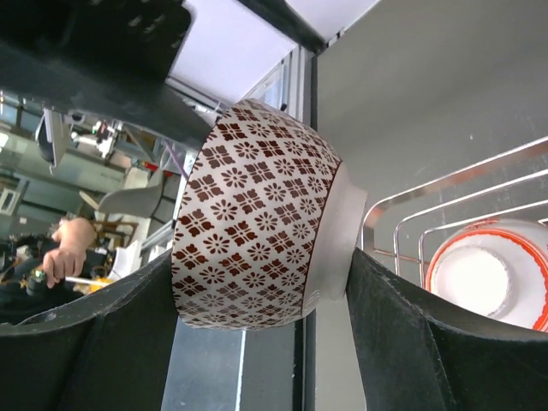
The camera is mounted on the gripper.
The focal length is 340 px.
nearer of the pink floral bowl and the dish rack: pink floral bowl
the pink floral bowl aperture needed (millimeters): 69
